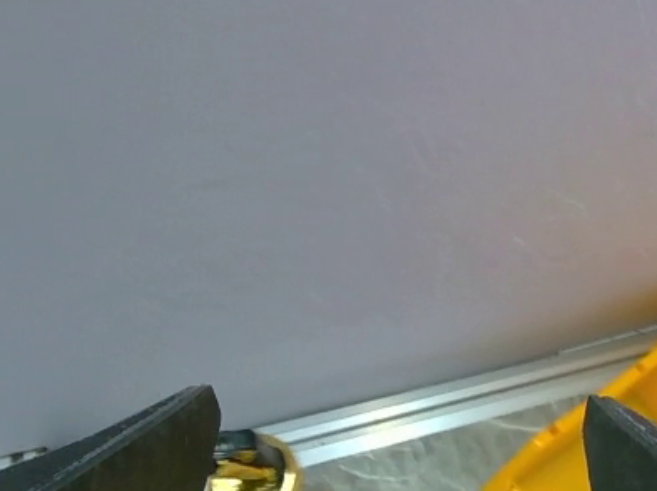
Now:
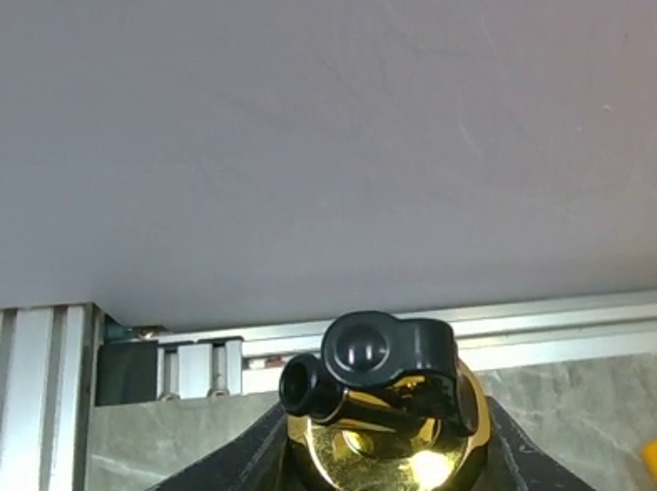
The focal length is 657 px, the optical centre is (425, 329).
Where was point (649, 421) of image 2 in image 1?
[485, 471]
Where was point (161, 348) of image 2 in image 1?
hidden
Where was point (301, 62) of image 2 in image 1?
[202, 276]
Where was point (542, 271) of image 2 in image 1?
[394, 372]
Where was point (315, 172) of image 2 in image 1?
[216, 334]
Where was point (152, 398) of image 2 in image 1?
out of view
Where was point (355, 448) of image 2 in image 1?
out of view
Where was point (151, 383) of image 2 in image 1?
out of view
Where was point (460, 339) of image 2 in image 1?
[341, 432]
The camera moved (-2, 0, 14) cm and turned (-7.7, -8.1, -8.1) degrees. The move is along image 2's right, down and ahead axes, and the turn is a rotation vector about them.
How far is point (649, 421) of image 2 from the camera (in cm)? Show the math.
In image 1: (485, 471)
Lens distortion: small
With the camera's turn undone = (485, 471) rotated by (7.7, 8.1, 8.1) degrees = (563, 396)
Disparity in x = 563 - 649 = -86 px
Pixels from centre = 563 - 425 = 138 px
Depth = (focal length * move right - pixels from centre * move ahead) / disparity = (657 * (-2) - 138 * 14) / (-86) = (-1314 - 1932) / (-86) = -3246 / (-86) = 37.7 cm
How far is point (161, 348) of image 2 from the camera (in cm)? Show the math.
In image 1: hidden, so can't triangulate
Depth ≈ 40.8 cm
